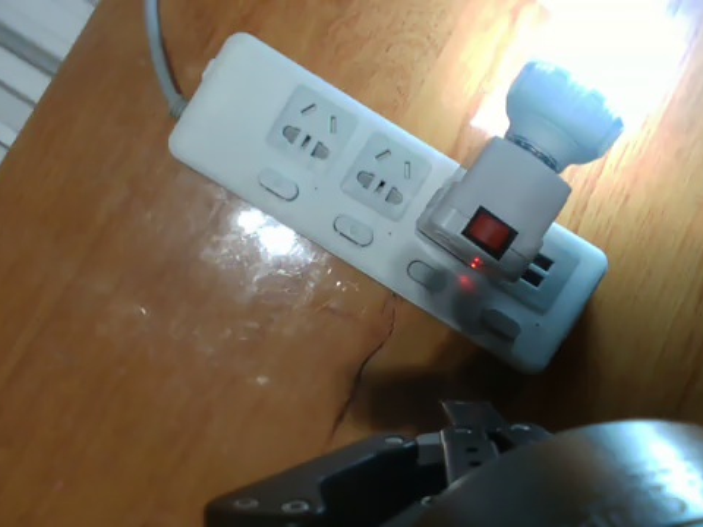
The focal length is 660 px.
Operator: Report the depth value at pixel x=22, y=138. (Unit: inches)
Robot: Approximately 14.2in.
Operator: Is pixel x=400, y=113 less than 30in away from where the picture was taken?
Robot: yes
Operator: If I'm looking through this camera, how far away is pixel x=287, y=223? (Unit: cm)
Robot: 33.8cm.
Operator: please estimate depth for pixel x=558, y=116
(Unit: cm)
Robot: 27.7cm from the camera.
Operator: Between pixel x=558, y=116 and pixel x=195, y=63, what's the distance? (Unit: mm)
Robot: About 196mm, straight-line.
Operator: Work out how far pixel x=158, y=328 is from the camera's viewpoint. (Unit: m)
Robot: It's roughly 0.363m from the lens.
